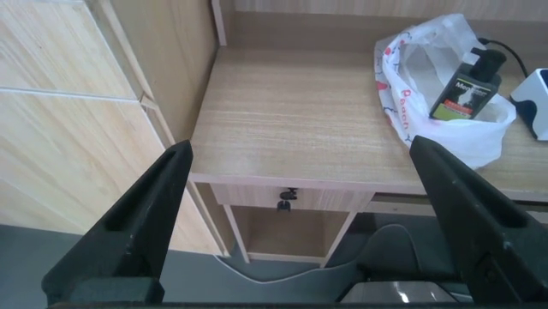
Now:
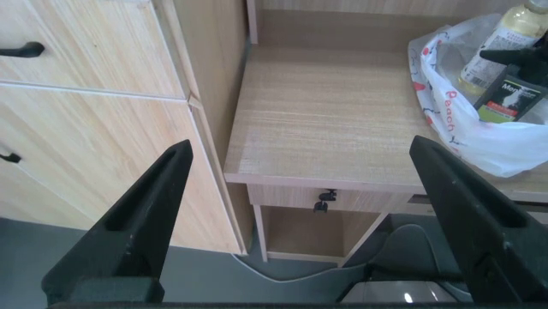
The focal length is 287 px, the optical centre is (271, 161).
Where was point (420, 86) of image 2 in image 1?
[383, 85]
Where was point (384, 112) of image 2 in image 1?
[346, 112]
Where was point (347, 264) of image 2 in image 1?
[329, 264]
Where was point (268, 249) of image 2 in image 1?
[248, 250]
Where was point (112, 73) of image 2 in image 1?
[62, 74]
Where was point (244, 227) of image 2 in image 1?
[223, 228]
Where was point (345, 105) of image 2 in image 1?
[308, 104]
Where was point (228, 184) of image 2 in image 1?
[196, 184]
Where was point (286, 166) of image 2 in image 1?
[244, 166]
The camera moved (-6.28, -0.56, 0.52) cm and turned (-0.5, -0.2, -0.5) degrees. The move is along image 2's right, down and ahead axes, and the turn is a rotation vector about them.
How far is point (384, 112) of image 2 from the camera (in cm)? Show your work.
Same point in image 1: (346, 112)
Lens distortion: small
With the camera's turn undone = (346, 112) rotated by (0.5, 0.2, 0.5) degrees = (348, 110)
Parallax in x = 348 − 384 = -36 px
Pixels from centre = 348 − 271 = 77 px
Depth = (focal length × move right − pixels from centre × move ahead) / parallax = (287 × (-6.28) − 77 × 0.52) / (-36) = (-1802.36 − 40.04) / (-36) = -1842.4 / (-36) = 51.2 cm
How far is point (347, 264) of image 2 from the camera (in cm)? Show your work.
Same point in image 1: (329, 264)
Lens distortion: small
With the camera's turn undone = (329, 264) rotated by (0.5, 0.2, 0.5) degrees = (329, 262)
Parallax in x = 329 − 347 = -18 px
Pixels from centre = 329 − 271 = 58 px
Depth = (focal length × move right − pixels from centre × move ahead) / parallax = (287 × (-6.28) − 58 × 0.52) / (-18) = (-1802.36 − 30.16) / (-18) = -1832.52 / (-18) = 101.8 cm
